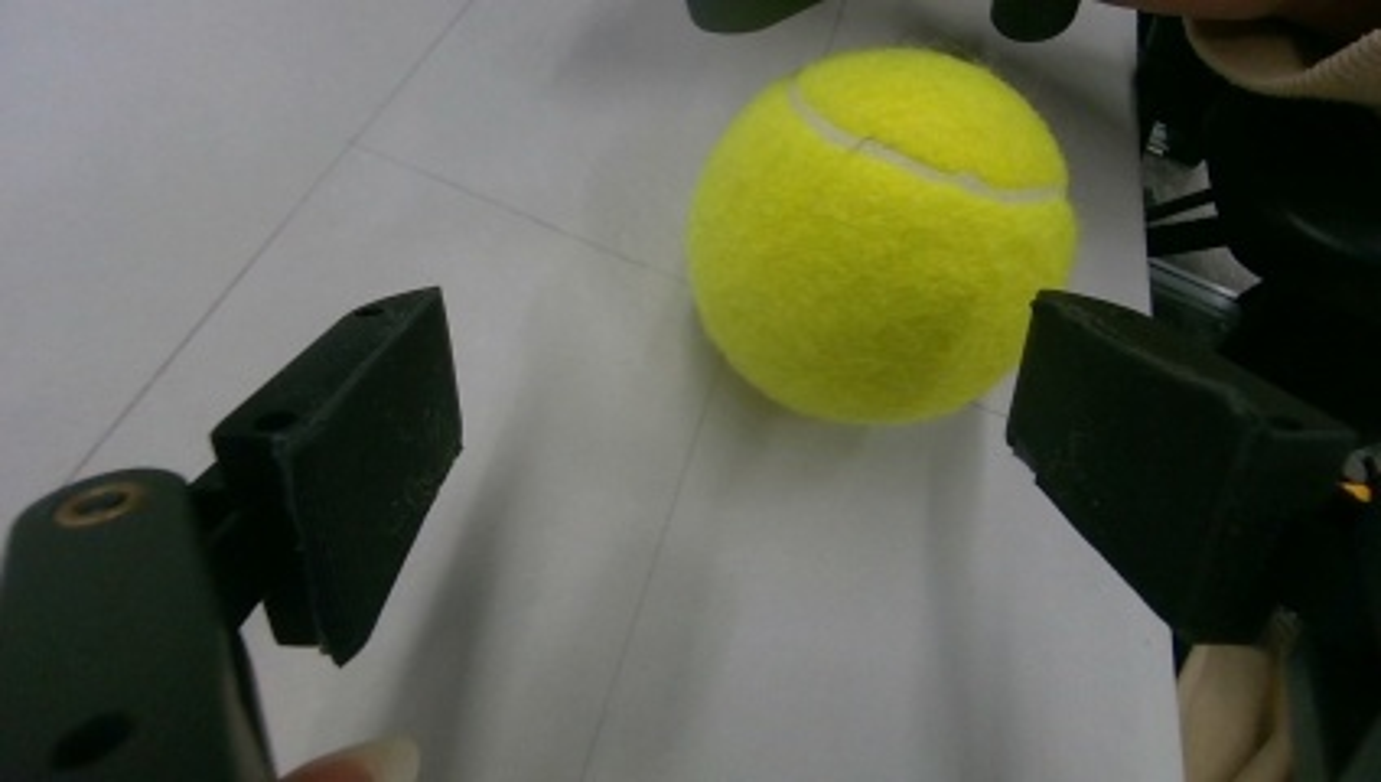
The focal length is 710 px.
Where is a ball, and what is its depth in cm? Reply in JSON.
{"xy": [881, 229], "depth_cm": 10.2}
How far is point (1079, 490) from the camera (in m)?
0.091
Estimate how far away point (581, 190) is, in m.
0.166
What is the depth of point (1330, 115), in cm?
21.4
